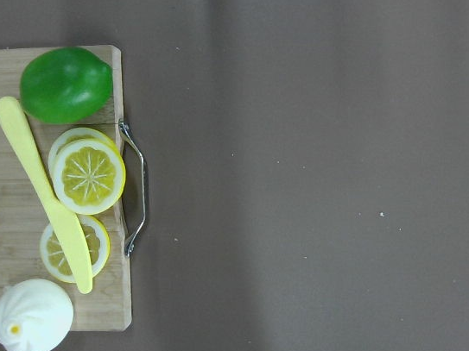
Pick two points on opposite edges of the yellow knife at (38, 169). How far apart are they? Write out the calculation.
Real size ≈ 16.8 cm
Opposite edges: (4, 97), (93, 283)
Apparent size = √((93 - 4)² + (283 - 97)²) = 206 px
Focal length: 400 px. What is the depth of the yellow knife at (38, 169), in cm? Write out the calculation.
Depth = focal length × real size / apparent size = 400 × 16.8 / 206 = 32.6 cm
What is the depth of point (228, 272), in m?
0.345
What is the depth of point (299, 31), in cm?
33.5
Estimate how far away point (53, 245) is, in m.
0.329
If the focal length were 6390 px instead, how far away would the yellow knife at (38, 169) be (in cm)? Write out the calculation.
Depth = focal length × real size / apparent size = 6390 × 16.8 / 206 = 521.1 cm
